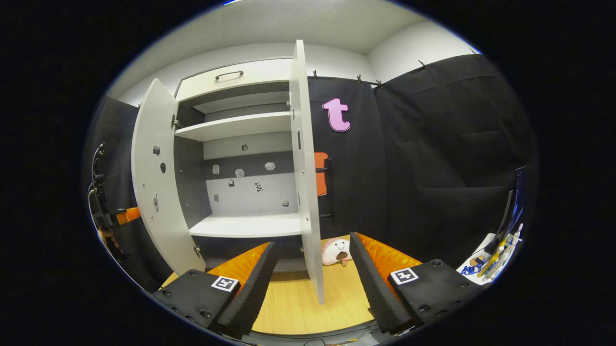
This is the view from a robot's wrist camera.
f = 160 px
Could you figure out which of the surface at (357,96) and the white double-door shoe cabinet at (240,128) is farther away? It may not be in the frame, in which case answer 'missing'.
surface at (357,96)
